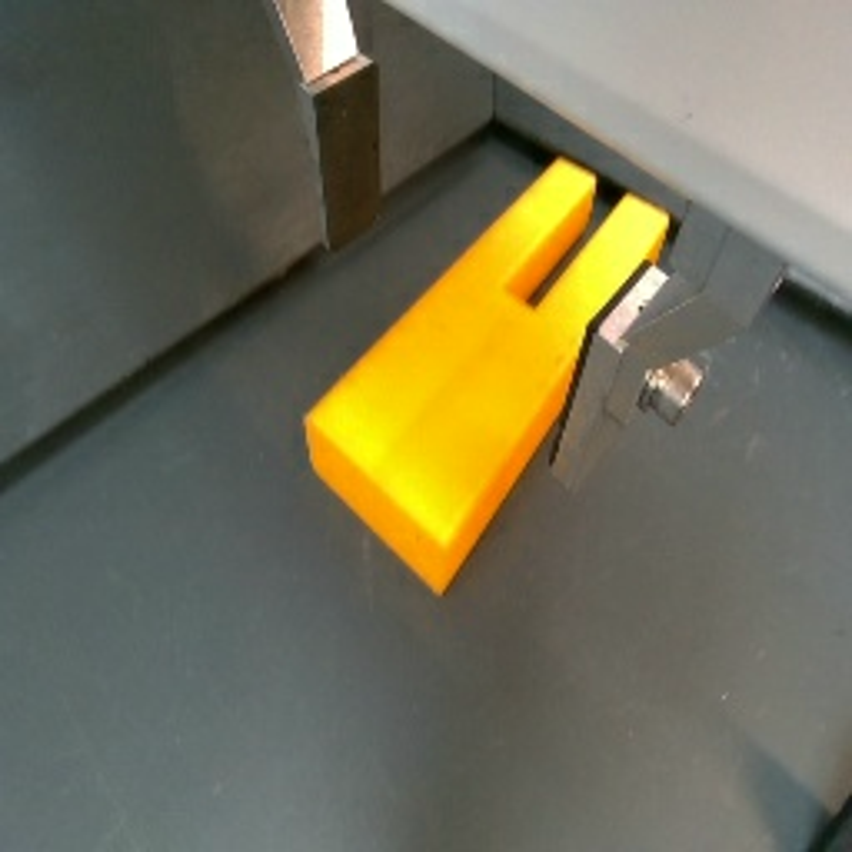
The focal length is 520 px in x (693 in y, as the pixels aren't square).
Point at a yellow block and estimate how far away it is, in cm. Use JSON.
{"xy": [427, 437], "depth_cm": 14.9}
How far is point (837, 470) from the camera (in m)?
0.172
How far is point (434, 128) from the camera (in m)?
0.246
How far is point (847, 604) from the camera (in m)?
0.149
